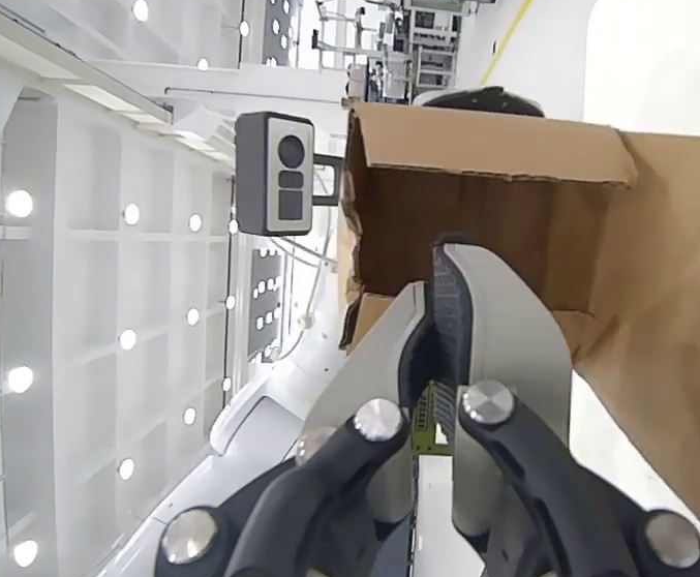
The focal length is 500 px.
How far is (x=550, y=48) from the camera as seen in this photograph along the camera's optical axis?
259.1cm

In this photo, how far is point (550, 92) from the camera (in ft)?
8.513

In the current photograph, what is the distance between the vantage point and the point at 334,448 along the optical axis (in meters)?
0.081

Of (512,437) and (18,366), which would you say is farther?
(18,366)

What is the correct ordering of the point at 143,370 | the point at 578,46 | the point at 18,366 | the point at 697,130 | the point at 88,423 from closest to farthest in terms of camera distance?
the point at 697,130, the point at 578,46, the point at 18,366, the point at 88,423, the point at 143,370

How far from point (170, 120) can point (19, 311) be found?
1.992 meters

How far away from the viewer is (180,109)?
478.4cm

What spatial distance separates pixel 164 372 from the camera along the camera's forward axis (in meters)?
5.880

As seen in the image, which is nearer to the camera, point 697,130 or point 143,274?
point 697,130

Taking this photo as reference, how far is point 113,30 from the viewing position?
4.594 m

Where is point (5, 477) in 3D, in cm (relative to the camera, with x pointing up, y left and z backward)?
(-151.8, 275.1, -444.2)

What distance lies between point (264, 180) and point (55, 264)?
4.790 metres

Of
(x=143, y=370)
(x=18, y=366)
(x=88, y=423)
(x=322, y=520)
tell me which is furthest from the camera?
(x=143, y=370)

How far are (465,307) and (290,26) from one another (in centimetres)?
711.8

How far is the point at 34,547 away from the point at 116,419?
1.195 meters

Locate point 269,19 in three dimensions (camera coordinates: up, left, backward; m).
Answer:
(3.371, 1.043, -6.420)

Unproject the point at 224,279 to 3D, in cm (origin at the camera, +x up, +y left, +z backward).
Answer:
(10.3, 162.1, -683.2)

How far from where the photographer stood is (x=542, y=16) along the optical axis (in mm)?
2759

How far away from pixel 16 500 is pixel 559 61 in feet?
17.154

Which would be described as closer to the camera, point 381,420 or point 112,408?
point 381,420

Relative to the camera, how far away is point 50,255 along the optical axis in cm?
436.9

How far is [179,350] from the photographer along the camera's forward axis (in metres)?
6.080
